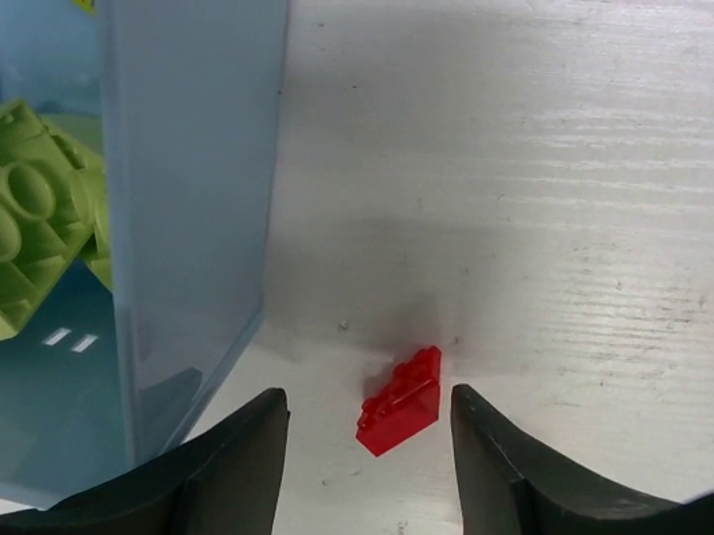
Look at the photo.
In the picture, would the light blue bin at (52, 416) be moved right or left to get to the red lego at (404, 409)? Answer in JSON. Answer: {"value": "right"}
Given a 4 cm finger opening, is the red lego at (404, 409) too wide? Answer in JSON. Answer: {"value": false}
